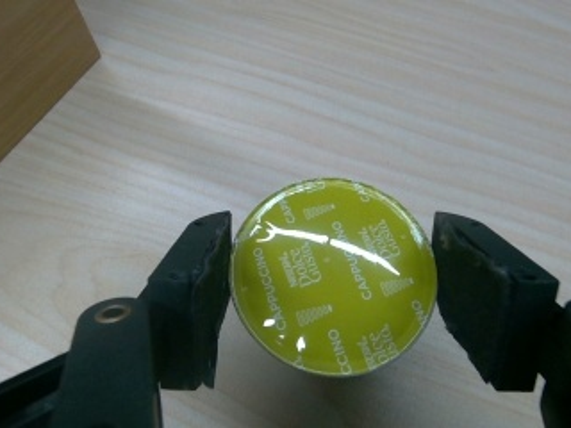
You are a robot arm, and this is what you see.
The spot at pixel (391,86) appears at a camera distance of 7 in.
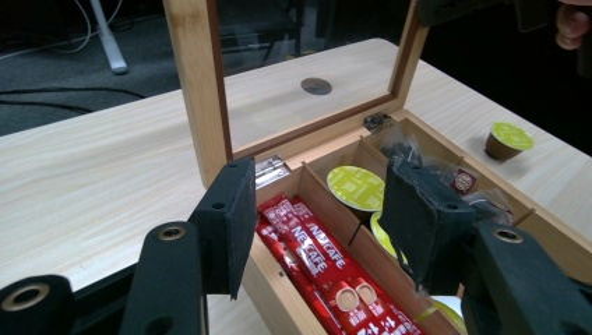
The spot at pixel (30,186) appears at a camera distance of 12 in.
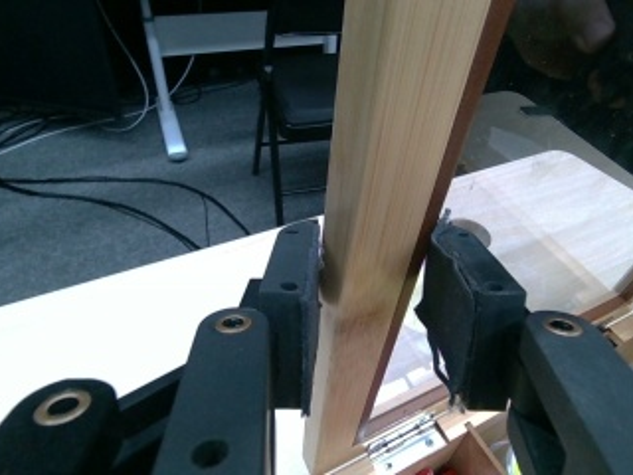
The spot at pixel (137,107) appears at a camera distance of 74 in.
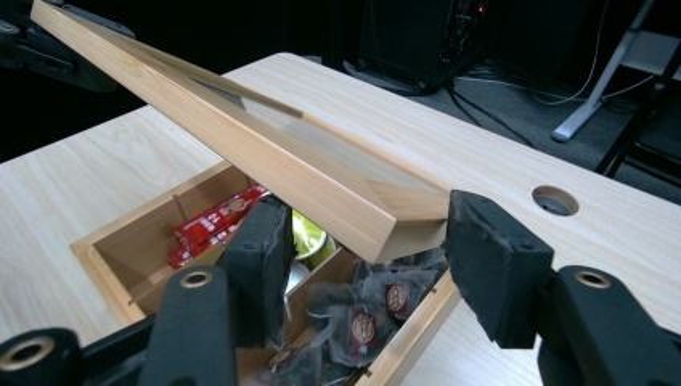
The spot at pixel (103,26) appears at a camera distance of 8 in.
